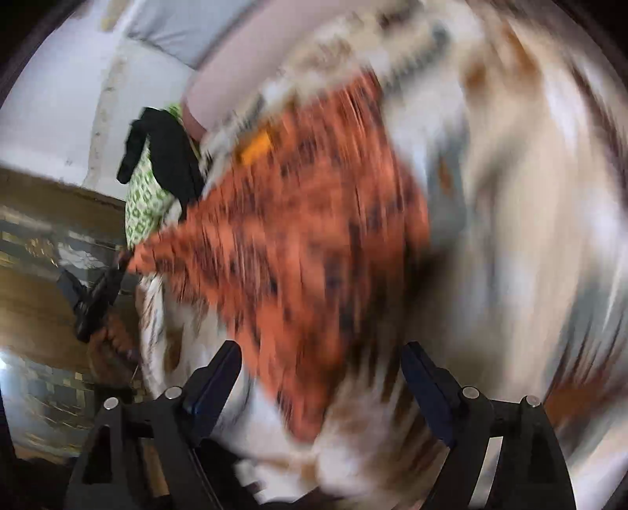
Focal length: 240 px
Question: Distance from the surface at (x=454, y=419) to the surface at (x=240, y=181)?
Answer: About 0.409 m, straight-line.

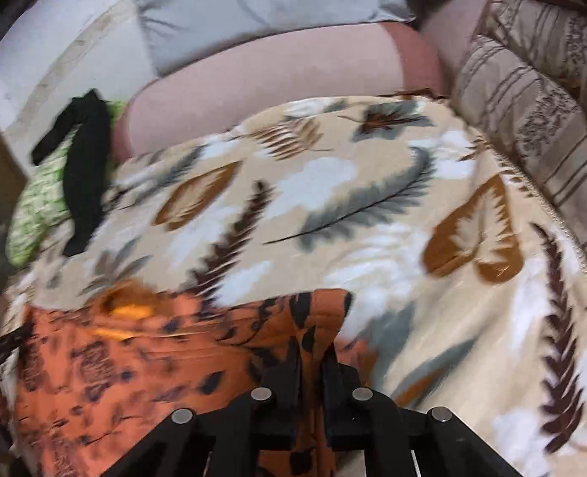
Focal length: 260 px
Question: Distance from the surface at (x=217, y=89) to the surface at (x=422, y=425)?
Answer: About 0.583 m, straight-line.

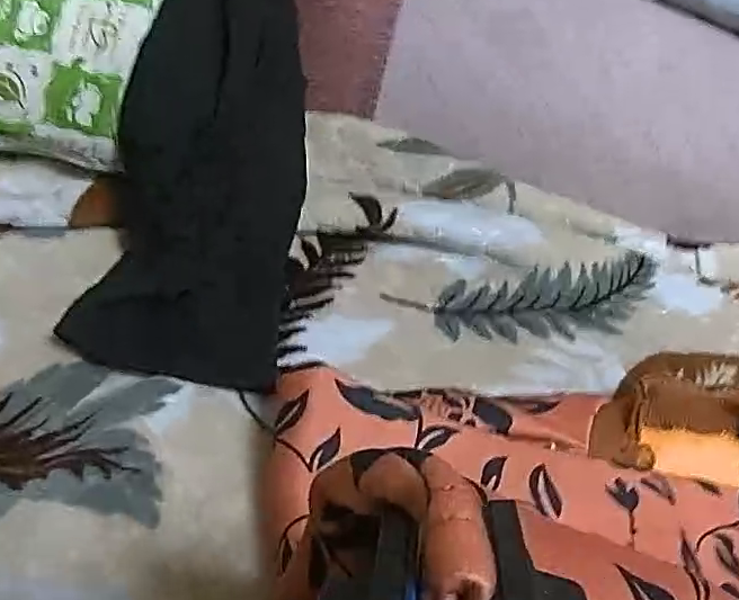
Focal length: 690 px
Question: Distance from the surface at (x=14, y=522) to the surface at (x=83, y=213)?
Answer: About 0.220 m, straight-line.

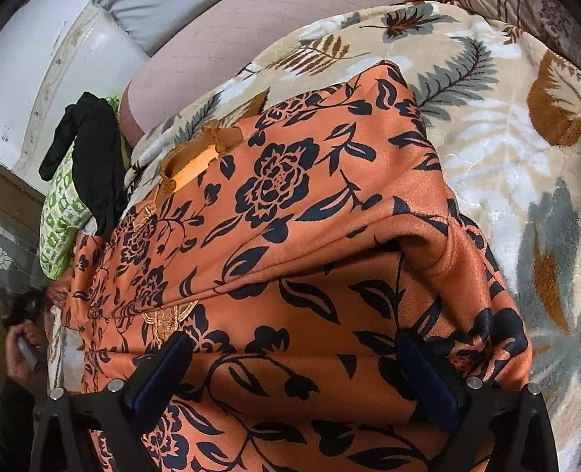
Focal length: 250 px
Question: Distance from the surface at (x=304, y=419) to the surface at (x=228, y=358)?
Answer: About 0.047 m, straight-line.

